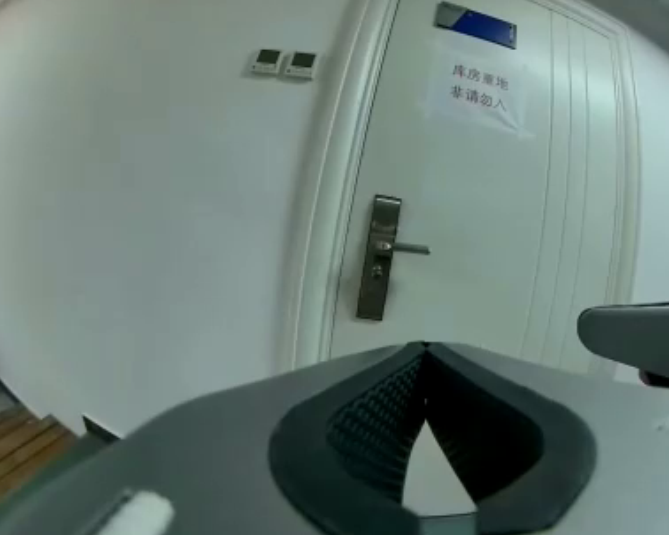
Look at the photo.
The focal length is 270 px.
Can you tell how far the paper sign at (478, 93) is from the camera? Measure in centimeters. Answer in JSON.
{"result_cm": 57.8}
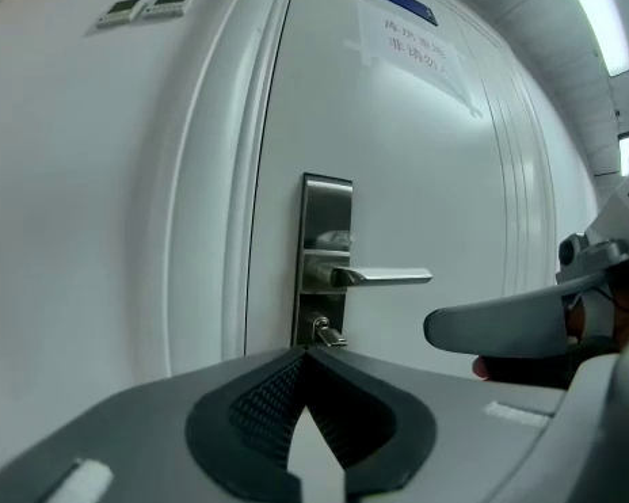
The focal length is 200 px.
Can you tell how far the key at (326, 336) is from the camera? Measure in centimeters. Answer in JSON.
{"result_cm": 26.1}
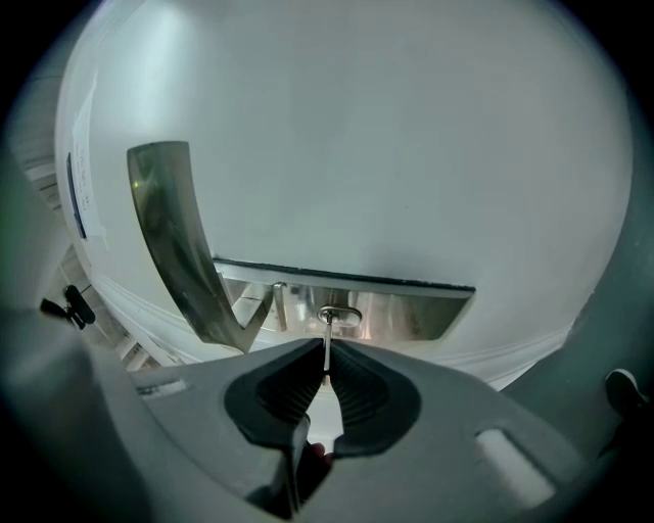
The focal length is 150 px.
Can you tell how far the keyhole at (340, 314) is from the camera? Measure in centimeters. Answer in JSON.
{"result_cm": 12.9}
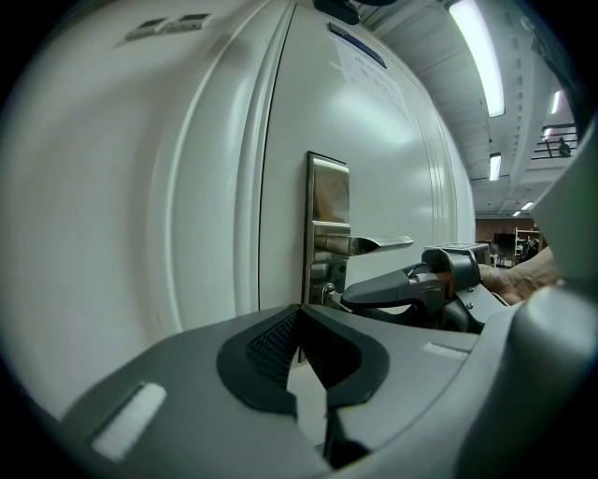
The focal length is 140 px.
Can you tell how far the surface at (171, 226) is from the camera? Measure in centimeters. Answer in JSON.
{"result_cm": 10.2}
